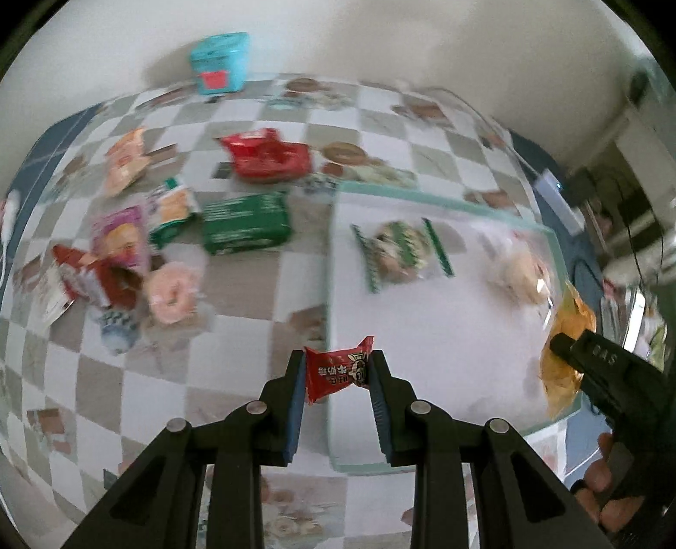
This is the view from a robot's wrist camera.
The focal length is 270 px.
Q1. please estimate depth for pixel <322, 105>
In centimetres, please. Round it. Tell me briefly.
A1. Roughly 32 centimetres from the viewpoint.

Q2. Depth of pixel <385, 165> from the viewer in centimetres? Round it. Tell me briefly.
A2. Close to 29 centimetres.

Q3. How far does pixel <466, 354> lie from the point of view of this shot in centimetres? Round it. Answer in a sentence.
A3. It's roughly 21 centimetres from the lens.

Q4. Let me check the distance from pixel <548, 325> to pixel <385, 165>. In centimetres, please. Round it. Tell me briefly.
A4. Around 27 centimetres.

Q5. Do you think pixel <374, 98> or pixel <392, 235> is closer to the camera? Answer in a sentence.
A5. Pixel <392, 235> is nearer the lens.

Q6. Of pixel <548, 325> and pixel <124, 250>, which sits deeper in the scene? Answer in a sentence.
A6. Pixel <548, 325> is further.

